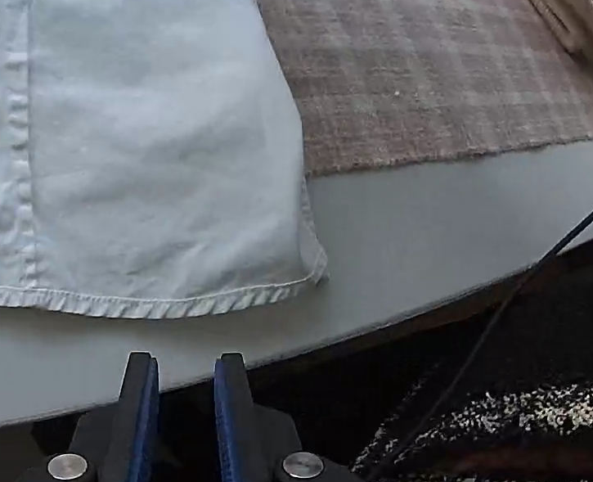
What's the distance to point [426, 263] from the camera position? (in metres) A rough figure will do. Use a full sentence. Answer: The estimated depth of point [426, 263] from the camera is 0.25 m.
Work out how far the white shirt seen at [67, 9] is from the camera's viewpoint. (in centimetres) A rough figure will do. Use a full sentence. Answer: The z-distance from the camera to the white shirt seen at [67, 9] is 19 cm.
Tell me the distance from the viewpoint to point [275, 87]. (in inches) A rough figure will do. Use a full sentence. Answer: The distance between the lens and point [275, 87] is 8 in.
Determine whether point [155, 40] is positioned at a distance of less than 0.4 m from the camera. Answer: yes
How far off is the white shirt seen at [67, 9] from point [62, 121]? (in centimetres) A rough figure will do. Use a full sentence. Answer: The vector from point [62, 121] to the white shirt seen at [67, 9] has a length of 6 cm.
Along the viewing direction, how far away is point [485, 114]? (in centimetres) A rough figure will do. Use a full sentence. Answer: The distance from the camera to point [485, 114] is 30 cm.
